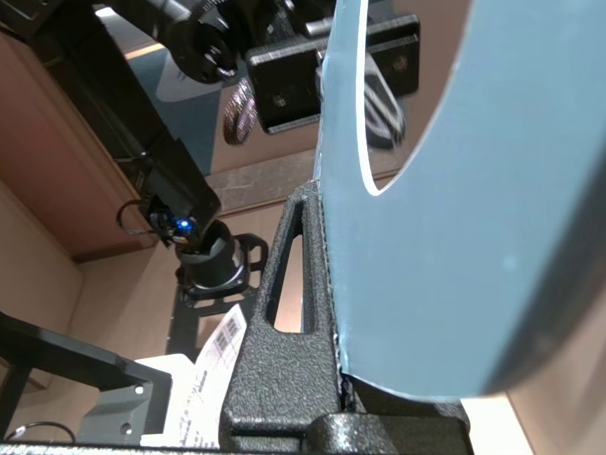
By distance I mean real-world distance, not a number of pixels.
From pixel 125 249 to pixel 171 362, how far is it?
1211 mm

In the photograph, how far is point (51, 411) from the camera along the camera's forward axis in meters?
1.168

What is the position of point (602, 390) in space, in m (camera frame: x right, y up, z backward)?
(0.348, -0.190, -0.536)

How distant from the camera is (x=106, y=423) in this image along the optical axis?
30.2 centimetres

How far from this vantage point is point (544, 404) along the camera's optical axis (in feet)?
2.457

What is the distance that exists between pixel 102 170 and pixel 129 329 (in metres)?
0.462

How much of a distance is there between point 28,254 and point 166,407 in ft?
3.808

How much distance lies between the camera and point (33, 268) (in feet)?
4.139

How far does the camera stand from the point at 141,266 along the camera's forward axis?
141.0 centimetres

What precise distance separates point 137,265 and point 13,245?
1.172ft

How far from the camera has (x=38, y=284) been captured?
126.1 centimetres

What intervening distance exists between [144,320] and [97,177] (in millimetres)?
435

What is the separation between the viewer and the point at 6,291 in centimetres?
115.1

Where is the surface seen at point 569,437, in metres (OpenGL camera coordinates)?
(0.399, -0.314, -0.687)

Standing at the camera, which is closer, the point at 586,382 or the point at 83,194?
the point at 586,382

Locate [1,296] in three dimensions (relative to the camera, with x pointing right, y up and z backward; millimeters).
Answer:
(-793, -183, -1132)

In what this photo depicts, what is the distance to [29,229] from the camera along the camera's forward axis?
4.179ft

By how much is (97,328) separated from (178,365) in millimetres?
1121

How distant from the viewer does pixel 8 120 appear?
1.090m
